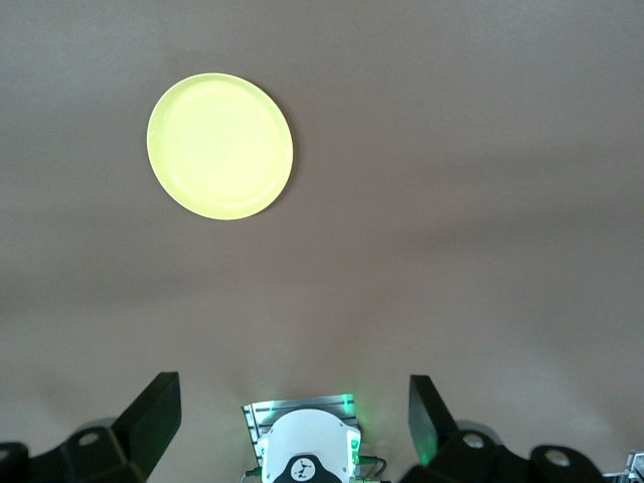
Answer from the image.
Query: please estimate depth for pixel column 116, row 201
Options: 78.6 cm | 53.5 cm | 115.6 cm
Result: 53.5 cm
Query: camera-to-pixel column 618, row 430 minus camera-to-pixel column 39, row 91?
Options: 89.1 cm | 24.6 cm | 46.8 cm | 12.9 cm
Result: 24.6 cm
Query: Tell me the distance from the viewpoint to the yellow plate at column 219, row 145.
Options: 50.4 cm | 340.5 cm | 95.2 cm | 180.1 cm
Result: 50.4 cm
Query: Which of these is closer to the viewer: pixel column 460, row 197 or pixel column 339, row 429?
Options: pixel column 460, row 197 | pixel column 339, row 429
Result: pixel column 460, row 197
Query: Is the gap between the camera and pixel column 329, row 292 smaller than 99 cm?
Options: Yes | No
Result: Yes
